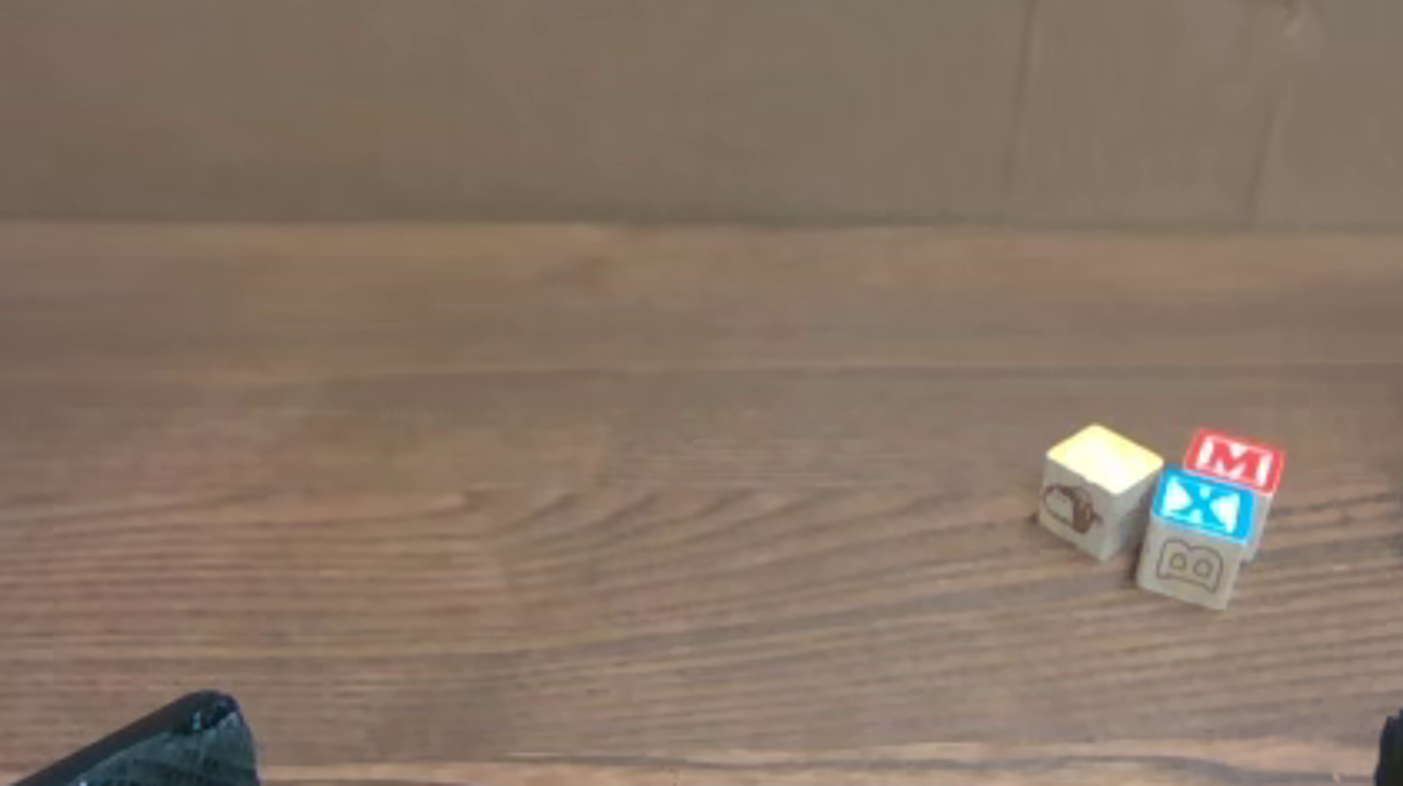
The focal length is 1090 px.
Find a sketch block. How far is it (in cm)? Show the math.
Location: (1101, 467)
Opposite edges: (1072, 541), (1122, 439)
Apparent size = √((1122 - 1072)² + (541 - 439)²) = 114 px
Physical size ≈ 3.9 cm
Distance = focal length × physical size / apparent size = 1090 × 3.9 / 114 = 37.3 cm
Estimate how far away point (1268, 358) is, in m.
0.498
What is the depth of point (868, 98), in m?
0.593
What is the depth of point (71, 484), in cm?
39.2
